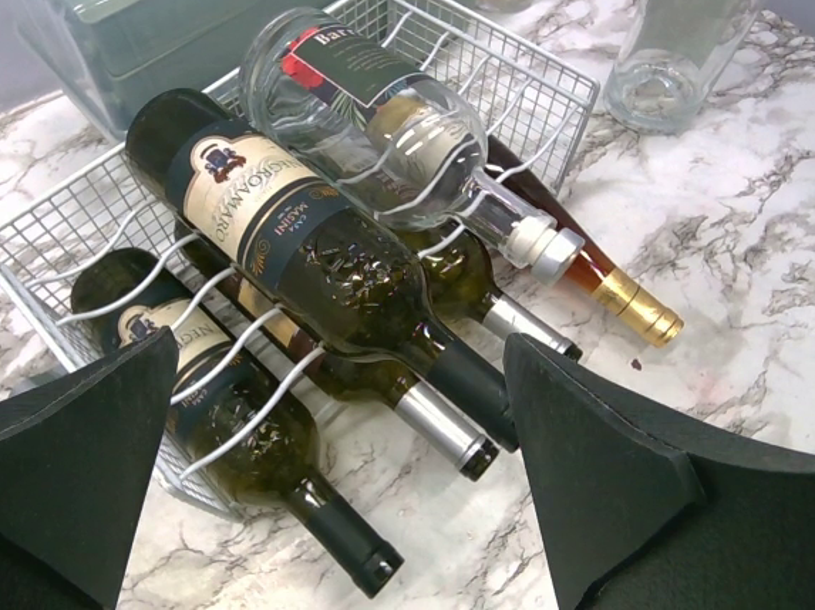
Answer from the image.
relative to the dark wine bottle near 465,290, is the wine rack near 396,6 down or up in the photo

up

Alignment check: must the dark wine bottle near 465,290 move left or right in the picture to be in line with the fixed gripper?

left

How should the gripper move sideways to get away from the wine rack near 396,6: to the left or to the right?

left

